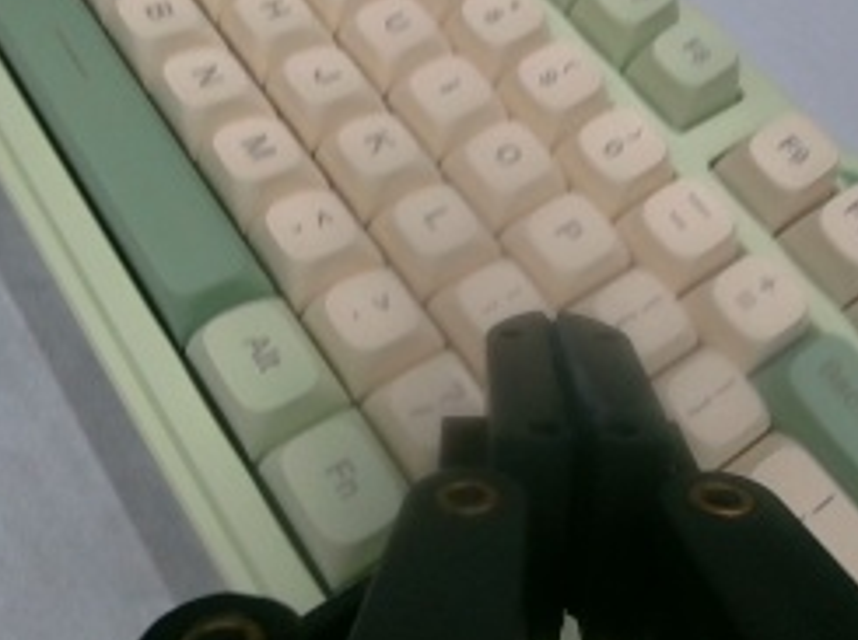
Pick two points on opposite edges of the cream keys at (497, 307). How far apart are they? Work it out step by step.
Physical size ≈ 1.7 cm
Edges: (452, 342), (530, 284)
Size in pixels = √((530 - 452)² + (342 - 284)²) = 97 px
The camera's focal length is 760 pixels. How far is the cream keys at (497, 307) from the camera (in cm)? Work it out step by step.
Distance from the camera = focal length · physical size / size in pixels = 760 · 1.7 / 97 = 13.3 cm
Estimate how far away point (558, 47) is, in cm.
14.9
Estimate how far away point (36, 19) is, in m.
0.140
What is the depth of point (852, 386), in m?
0.125
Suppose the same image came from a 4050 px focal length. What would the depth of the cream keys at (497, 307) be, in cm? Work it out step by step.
Distance from the camera = focal length · physical size / size in pixels = 4050 · 1.7 / 97 = 71.0 cm
